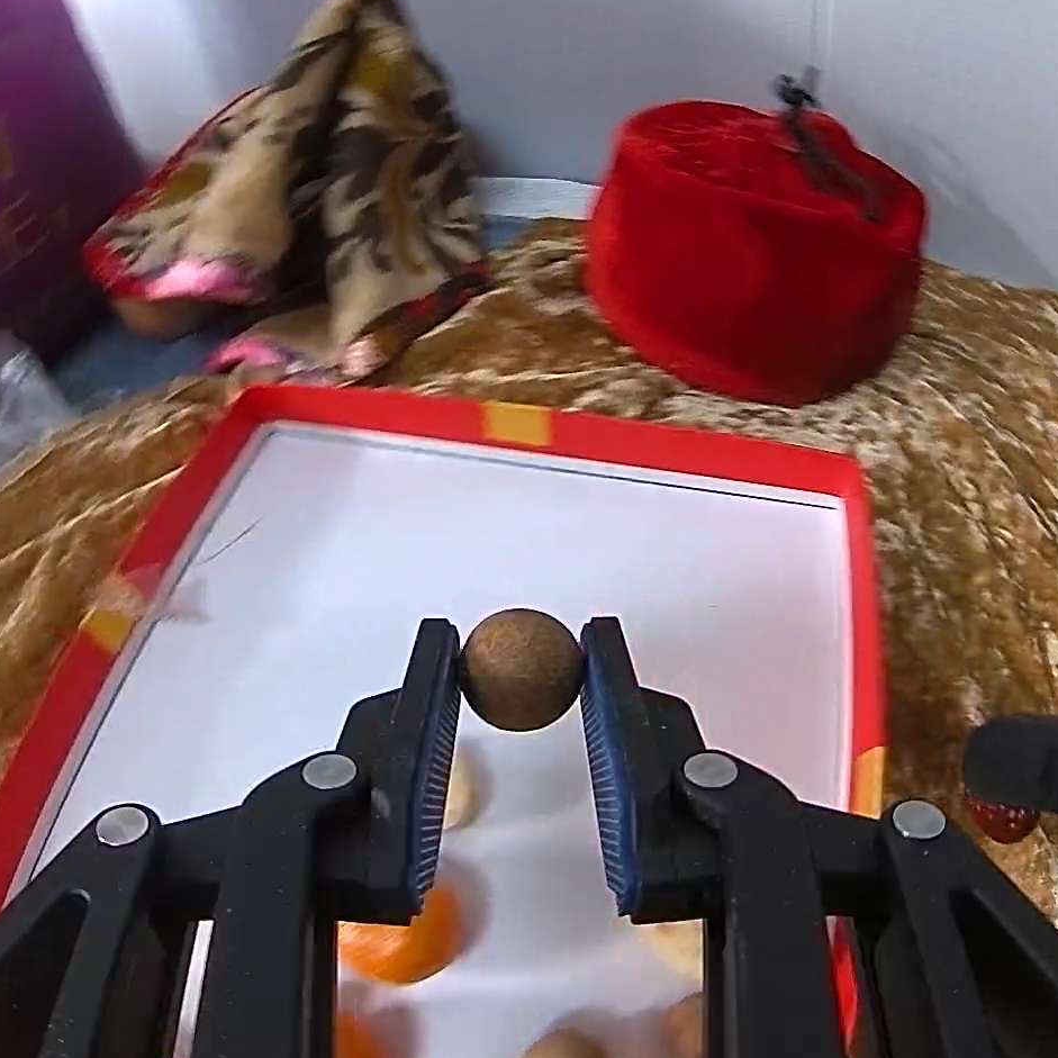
Q1. If the red velvet pouch were nudged slightly leftward in the image, would it get farther sideways from the round brown fruit at [524, 667]?
A1. No.

Q2. Scanning the image from left to right, is the round brown fruit at [524, 667] passed before the red velvet pouch?
A2. Yes.

Q3. Sweeping a ruler's edge top-to-bottom across the picture, which object does it meet first, the round brown fruit at [524, 667] or the red velvet pouch?
A3. The red velvet pouch.

